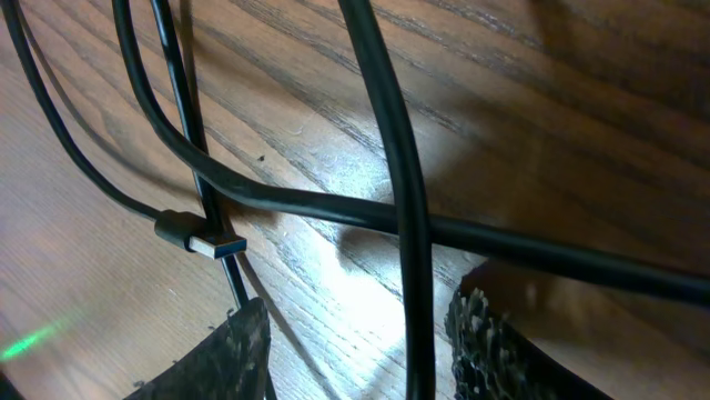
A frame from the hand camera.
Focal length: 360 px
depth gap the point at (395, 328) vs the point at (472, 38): 3.4 centimeters
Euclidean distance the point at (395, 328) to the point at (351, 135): 5.9 centimeters
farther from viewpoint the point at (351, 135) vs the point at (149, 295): the point at (149, 295)
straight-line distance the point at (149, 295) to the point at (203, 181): 8.7 centimeters
